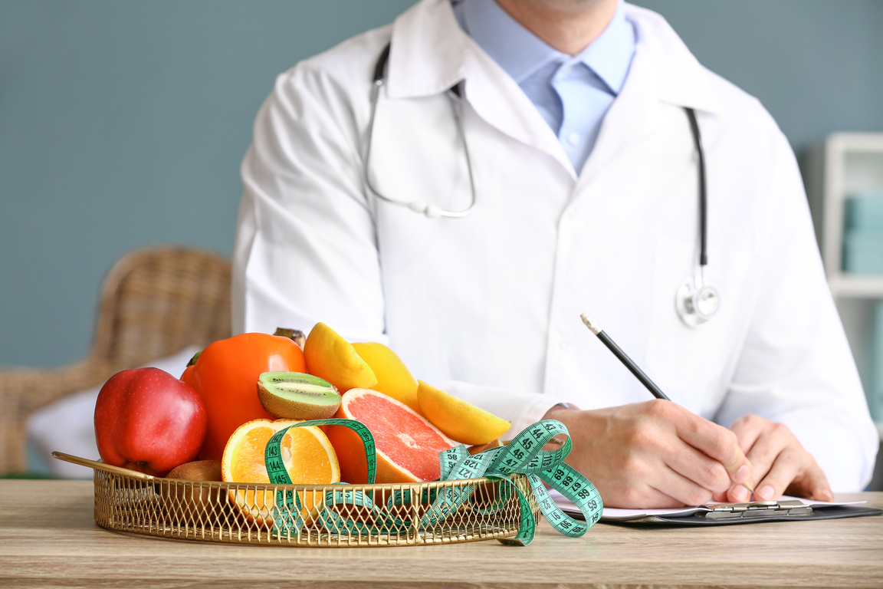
distance from the green measuring tape near (448,498) to the grapefruit half near (390,439) (centimetres)? Reply in plain English.
From the green measuring tape near (448,498) to the grapefruit half near (390,439) it is 7.4 cm.
